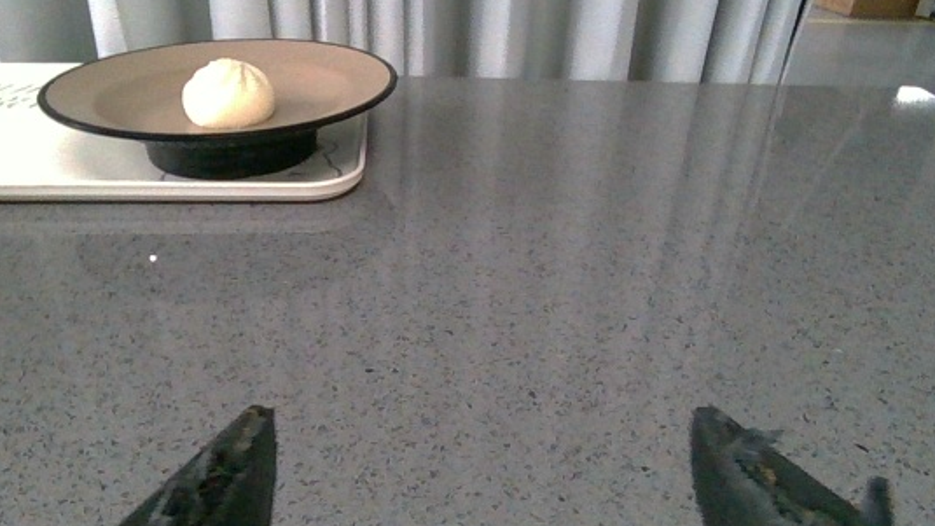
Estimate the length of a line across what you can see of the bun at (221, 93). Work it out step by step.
Real size ~ 5.7 cm
Edges: (182, 93), (273, 93)
Size in pixels = 273 - 182 = 91 px
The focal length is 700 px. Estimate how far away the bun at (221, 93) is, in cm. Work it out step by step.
Depth = focal length * real size / size in pixels = 700 * 5.7 / 91 = 43.8 cm
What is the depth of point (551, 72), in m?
0.696
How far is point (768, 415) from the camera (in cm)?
26.2
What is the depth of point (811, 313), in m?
0.324
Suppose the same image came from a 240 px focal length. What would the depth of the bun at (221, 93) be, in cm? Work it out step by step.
Depth = focal length * real size / size in pixels = 240 * 5.7 / 91 = 15.0 cm
